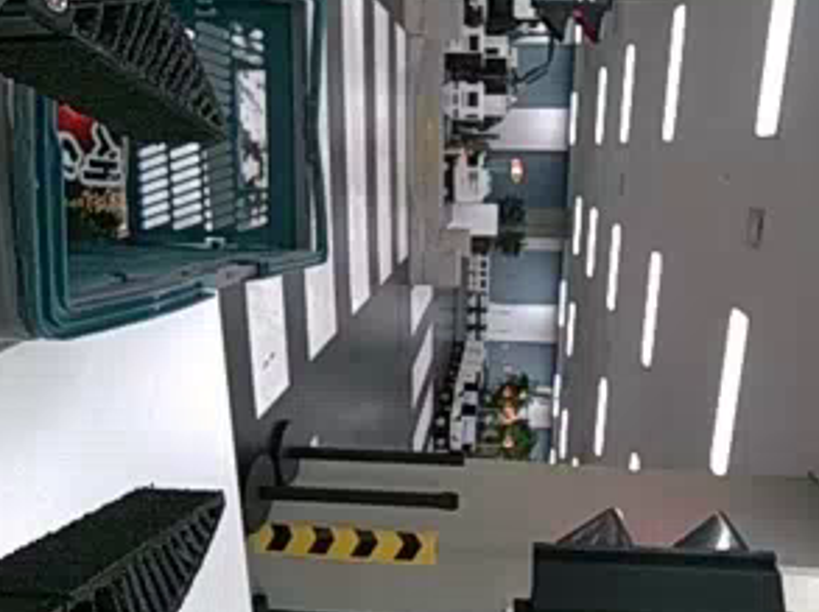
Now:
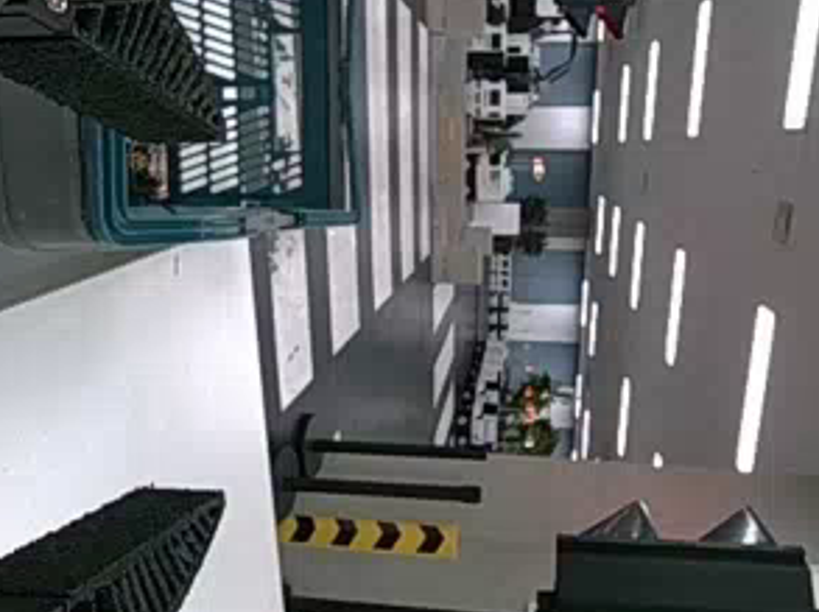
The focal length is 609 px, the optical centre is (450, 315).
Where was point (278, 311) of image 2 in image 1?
[252, 318]
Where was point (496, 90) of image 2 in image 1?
[474, 92]
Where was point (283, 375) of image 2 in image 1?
[258, 383]
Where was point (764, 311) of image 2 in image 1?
[737, 314]
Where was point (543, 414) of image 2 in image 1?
[521, 414]
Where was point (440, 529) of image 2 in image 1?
[417, 536]
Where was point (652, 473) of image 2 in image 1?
[629, 476]
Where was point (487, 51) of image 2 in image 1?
[465, 52]
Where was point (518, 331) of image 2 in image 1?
[496, 331]
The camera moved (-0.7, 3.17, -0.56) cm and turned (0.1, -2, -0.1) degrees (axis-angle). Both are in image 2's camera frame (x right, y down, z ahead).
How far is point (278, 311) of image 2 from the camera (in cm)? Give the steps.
Same point in image 1: (252, 318)
Lens distortion: small
With the camera's turn undone = (252, 318) rotated by (-0.1, 2, 0.1) degrees = (275, 319)
Shift in y = 319 - 311 = 8 px, too small to triangulate
Estimated depth ≈ 260.0 cm
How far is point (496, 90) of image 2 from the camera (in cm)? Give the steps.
Same point in image 1: (474, 92)
Lens distortion: small
With the camera's turn undone = (474, 92) rotated by (-0.1, 2, 0.1) degrees = (496, 93)
Shift in y = 93 - 90 = 3 px, too small to triangulate
Estimated depth ≈ 863.5 cm
